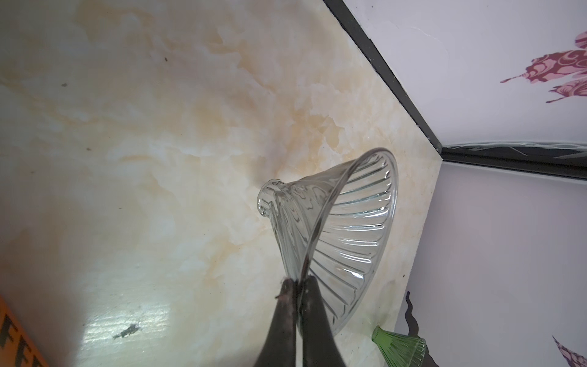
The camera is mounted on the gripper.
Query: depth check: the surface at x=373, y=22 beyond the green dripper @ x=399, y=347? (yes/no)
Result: no
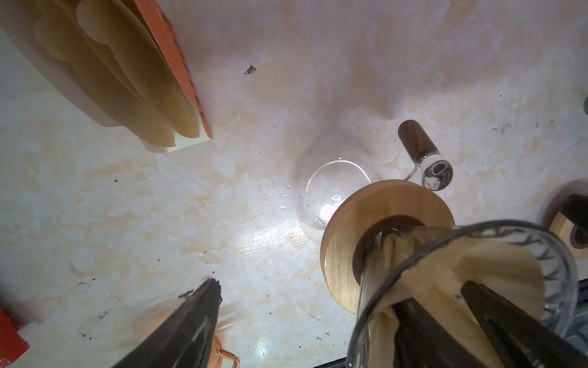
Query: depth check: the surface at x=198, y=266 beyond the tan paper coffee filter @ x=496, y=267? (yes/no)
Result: yes
